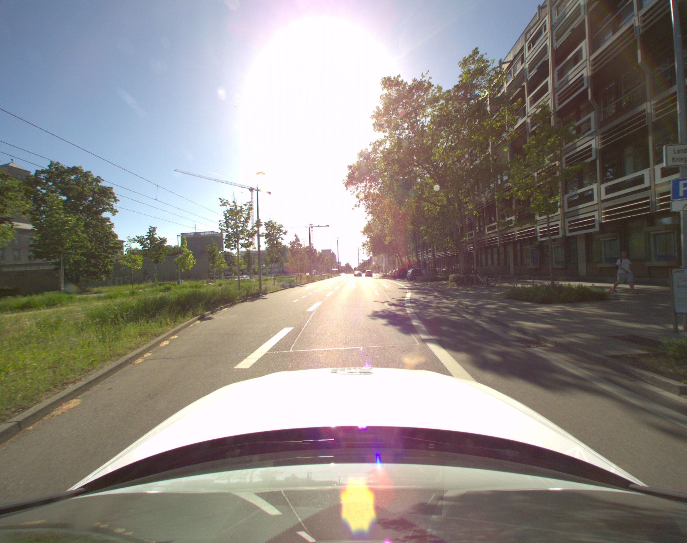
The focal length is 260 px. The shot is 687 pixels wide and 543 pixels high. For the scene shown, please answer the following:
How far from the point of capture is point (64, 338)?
556cm

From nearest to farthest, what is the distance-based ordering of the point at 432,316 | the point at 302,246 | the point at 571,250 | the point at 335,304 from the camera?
the point at 432,316, the point at 335,304, the point at 571,250, the point at 302,246

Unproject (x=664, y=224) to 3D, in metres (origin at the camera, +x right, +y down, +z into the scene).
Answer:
(14.59, -2.09, 11.87)

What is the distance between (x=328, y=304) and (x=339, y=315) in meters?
2.92

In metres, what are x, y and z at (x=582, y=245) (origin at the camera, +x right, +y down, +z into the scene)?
(15.17, -1.56, 16.67)

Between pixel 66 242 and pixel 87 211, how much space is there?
78.1 feet

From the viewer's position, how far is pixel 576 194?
15.9 m

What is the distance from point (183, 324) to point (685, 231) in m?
20.6

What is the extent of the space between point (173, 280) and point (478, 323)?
6228 cm

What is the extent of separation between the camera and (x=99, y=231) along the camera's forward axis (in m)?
31.4

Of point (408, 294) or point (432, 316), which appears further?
point (408, 294)

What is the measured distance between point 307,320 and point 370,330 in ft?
7.94

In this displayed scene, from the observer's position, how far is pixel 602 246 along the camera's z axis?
1521 cm

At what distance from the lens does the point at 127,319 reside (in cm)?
717

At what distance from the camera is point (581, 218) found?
1664 centimetres

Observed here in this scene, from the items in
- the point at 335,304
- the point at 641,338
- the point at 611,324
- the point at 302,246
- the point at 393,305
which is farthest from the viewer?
the point at 302,246

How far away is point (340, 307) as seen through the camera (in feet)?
34.8

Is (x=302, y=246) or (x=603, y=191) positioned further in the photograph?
(x=302, y=246)

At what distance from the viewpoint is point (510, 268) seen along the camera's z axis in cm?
2443

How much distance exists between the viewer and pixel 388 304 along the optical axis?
36.6 ft

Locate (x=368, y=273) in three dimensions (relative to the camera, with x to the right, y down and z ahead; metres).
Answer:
(5.35, 0.92, 67.05)

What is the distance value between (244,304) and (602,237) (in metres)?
20.3

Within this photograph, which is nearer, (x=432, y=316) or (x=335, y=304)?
(x=432, y=316)
